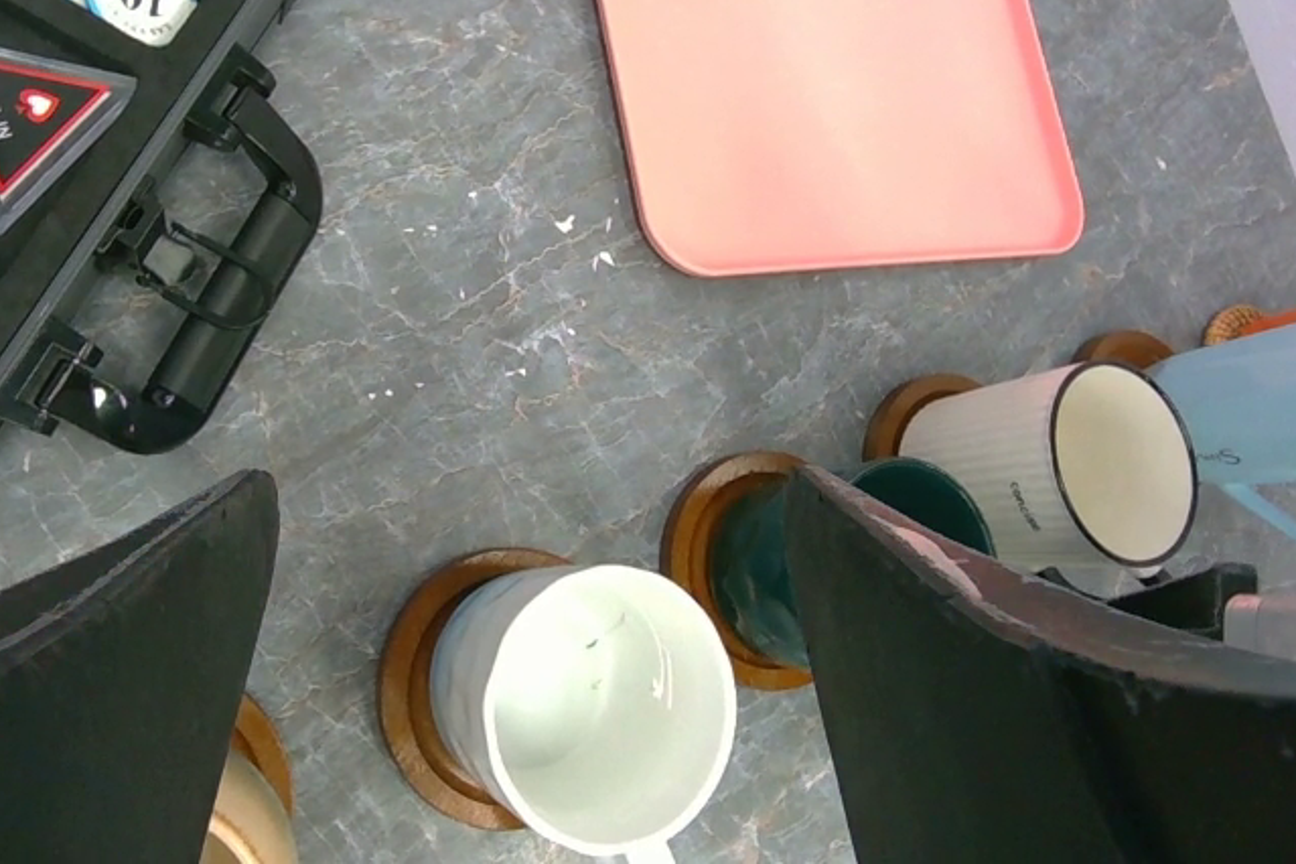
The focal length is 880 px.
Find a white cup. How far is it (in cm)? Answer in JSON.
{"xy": [585, 700], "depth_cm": 35.9}
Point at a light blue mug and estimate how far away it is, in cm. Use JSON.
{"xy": [1272, 392], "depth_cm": 43.0}
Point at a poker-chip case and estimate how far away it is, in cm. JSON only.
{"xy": [19, 376], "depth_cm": 27.7}
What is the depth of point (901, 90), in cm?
51.2
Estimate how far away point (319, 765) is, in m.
0.332
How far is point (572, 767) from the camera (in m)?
0.339
